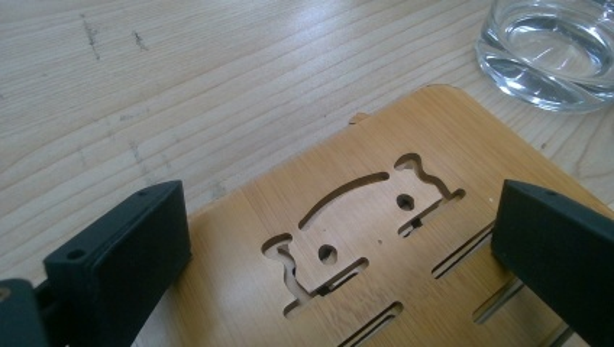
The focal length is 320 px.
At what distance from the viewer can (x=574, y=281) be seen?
0.063 m

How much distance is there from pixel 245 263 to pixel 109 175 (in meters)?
0.071

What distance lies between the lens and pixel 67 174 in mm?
120

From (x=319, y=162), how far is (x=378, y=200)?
2.6 centimetres

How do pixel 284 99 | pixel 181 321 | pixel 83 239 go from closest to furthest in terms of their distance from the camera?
pixel 83 239 → pixel 181 321 → pixel 284 99

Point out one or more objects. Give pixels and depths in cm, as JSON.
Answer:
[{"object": "bamboo coaster", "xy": [377, 239], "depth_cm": 9.2}]

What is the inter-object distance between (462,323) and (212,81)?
0.435 feet

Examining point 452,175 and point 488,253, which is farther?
point 452,175

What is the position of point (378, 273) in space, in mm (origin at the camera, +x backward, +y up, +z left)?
(-86, -27, -19)

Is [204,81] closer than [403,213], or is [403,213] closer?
[403,213]

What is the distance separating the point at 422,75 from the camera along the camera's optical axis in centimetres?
14.6

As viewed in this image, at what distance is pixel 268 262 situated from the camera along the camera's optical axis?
88mm

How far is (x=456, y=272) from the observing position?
0.278ft

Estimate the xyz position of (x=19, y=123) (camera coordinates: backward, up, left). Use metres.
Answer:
(-0.132, 0.021, 0.122)

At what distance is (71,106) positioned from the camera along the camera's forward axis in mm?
137

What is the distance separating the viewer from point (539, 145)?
0.414ft

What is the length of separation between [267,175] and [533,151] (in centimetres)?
9.8

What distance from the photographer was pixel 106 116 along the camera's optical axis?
0.439ft
